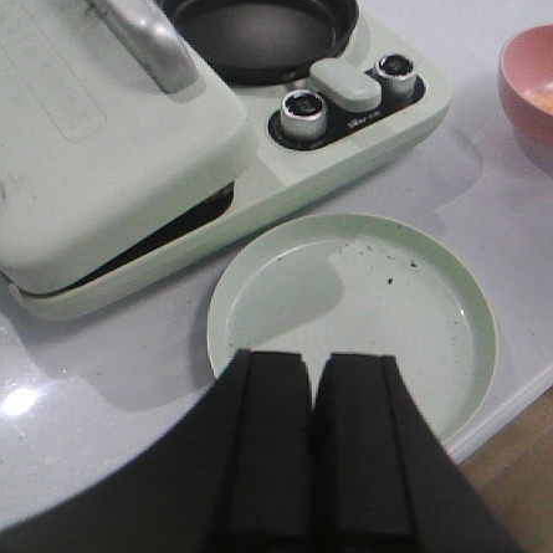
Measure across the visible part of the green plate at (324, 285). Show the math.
Actual size ~ 18.3 cm
Edges: (224, 273), (495, 352)
Apparent size = sqrt((495 - 224)**2 + (352 - 273)**2) = 282 px
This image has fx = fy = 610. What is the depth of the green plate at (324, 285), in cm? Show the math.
Distance from the camera = focal length * actual size / apparent size = 610 * 18.3 / 282 = 39.6 cm
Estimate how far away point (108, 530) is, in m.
0.065
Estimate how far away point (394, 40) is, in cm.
50.8
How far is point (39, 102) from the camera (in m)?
0.363
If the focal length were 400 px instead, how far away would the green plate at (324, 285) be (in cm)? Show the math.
Distance from the camera = focal length * actual size / apparent size = 400 * 18.3 / 282 = 26.0 cm
